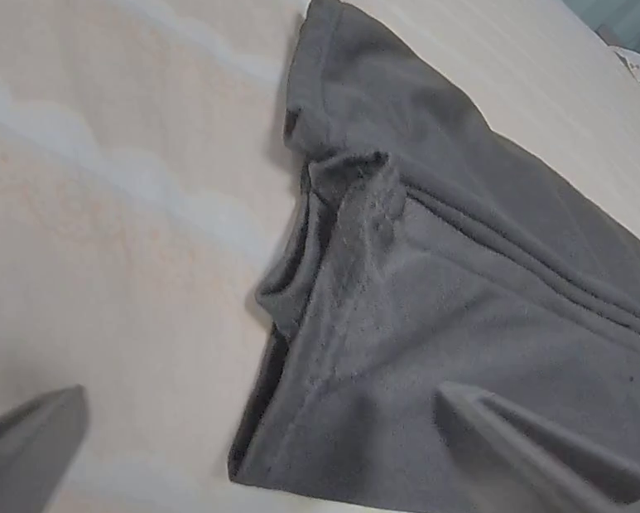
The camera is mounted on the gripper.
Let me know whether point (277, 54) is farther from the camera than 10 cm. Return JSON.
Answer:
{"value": true}
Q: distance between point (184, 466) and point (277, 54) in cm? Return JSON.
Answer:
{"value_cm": 16.3}
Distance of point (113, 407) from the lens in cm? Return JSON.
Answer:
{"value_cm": 8.9}
